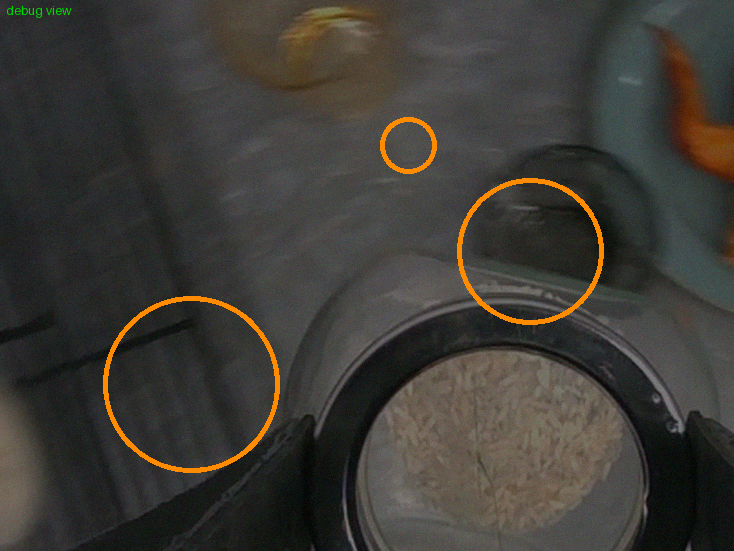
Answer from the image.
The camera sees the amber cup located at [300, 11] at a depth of four hundred fifty-six millimetres.
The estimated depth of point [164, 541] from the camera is ninety-one millimetres.
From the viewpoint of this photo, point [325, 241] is four hundred fifty millimetres away.
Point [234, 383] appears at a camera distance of four hundred fifty-six millimetres.
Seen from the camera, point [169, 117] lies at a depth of four hundred seventy-six millimetres.
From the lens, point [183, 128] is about four hundred seventy-three millimetres away.
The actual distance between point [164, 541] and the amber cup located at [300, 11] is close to four hundred six millimetres.
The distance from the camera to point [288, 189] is four hundred fifty-seven millimetres.
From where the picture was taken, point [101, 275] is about four hundred seventy-six millimetres away.
